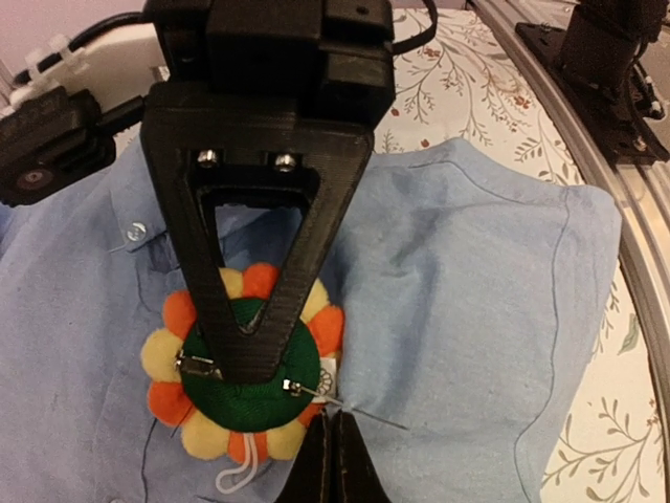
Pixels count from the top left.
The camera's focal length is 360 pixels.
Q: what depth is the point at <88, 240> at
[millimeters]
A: The point at <88, 240> appears at a camera distance of 182 mm.
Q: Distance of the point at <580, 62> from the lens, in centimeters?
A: The distance between the lens and the point at <580, 62> is 21.7 cm.
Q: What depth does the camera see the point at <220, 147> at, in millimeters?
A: From the viewpoint of this photo, the point at <220, 147> is 89 mm away.
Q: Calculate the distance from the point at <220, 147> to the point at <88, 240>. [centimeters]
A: The point at <220, 147> and the point at <88, 240> sit about 15.1 cm from each other.
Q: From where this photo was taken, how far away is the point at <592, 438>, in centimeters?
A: The estimated depth of the point at <592, 438> from the camera is 12.0 cm.
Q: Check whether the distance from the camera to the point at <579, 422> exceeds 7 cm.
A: Yes
